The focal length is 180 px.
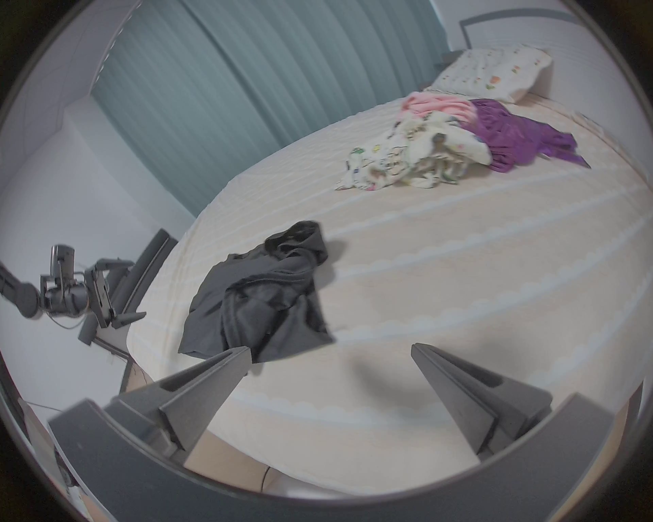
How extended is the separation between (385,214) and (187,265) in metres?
0.663

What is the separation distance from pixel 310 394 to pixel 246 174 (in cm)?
131.4

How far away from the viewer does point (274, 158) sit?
1.000m

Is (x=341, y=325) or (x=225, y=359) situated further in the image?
(x=341, y=325)

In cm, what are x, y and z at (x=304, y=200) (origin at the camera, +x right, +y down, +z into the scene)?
(-5.1, -14.1, 39.7)

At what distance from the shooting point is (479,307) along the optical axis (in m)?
0.126

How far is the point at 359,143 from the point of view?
1.625 feet

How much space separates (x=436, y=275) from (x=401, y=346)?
8.1 centimetres

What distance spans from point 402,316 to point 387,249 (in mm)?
87

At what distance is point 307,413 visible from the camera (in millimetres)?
135

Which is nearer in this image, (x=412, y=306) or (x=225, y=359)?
(x=225, y=359)

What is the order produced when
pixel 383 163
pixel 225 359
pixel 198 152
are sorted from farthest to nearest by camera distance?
pixel 198 152
pixel 383 163
pixel 225 359

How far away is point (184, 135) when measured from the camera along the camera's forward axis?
126.5 centimetres

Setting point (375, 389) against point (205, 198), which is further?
point (205, 198)

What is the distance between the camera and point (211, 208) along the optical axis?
964 mm

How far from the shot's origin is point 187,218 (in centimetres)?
203.0

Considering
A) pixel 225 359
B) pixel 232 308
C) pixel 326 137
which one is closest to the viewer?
pixel 225 359

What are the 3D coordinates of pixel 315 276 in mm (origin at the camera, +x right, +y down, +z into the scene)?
(-14, 21, 239)

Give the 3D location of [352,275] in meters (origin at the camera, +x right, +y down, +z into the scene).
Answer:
(0.032, 0.018, 0.213)

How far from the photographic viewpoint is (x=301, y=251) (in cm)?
22.0

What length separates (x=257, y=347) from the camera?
0.636ft

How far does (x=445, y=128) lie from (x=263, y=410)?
413 millimetres

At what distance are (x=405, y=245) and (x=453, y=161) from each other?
0.153 meters
